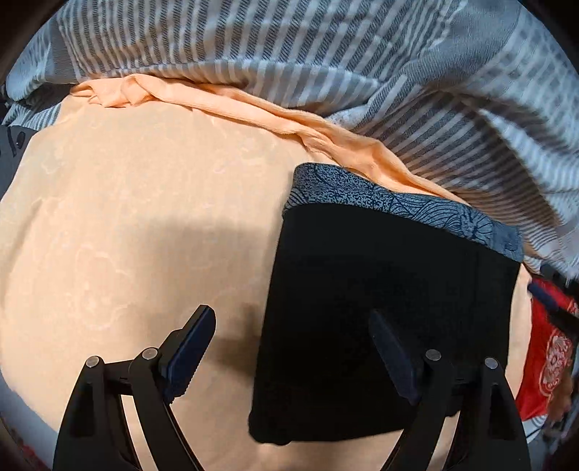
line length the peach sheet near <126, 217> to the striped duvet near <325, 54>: 8 in
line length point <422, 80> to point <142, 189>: 9 in
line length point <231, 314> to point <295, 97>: 7 in
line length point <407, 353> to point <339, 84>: 7 in
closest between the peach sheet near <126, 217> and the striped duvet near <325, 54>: The striped duvet
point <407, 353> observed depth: 3 in
